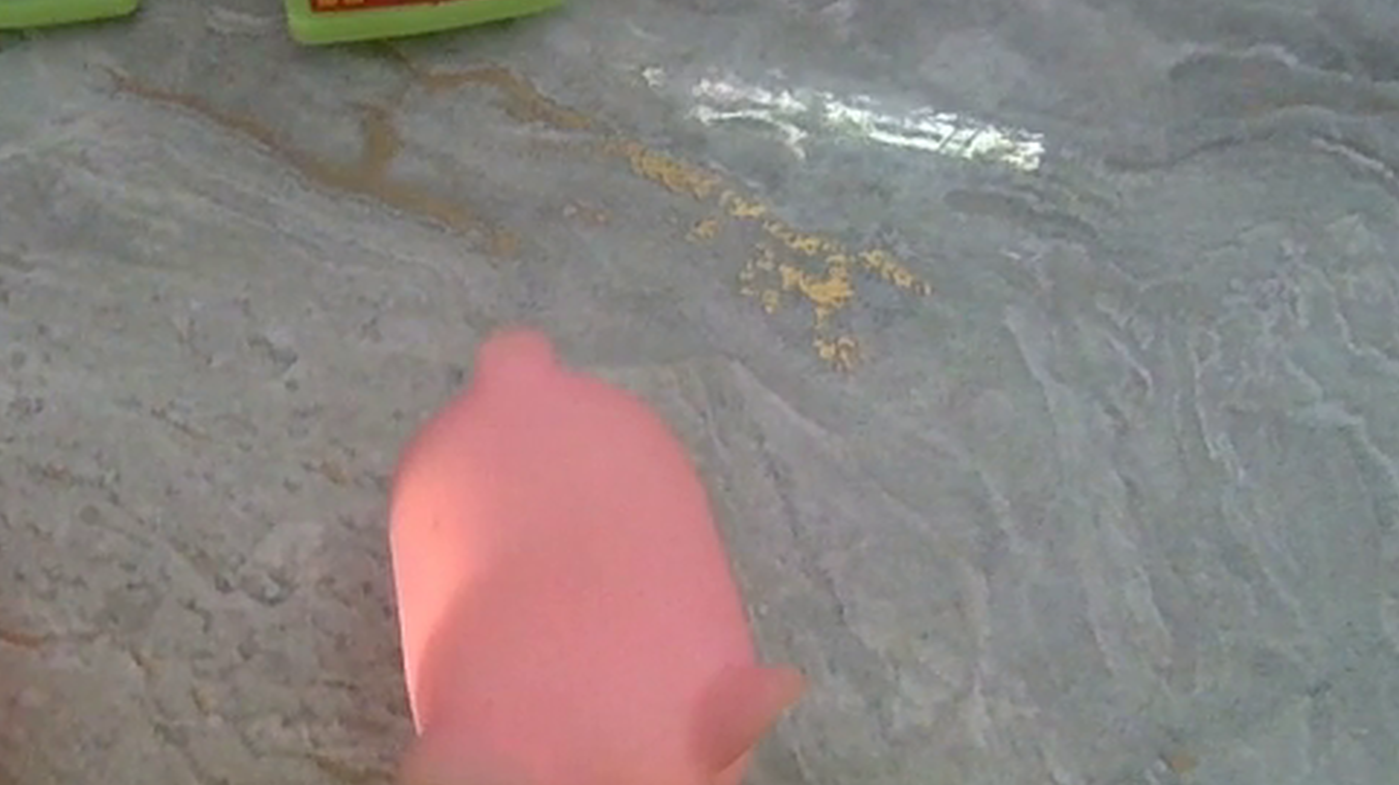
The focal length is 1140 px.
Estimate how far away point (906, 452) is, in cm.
12.0
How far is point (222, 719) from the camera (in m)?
0.11
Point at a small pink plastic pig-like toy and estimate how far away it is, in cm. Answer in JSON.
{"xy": [591, 696], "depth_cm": 8.7}
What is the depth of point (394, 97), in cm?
12.5
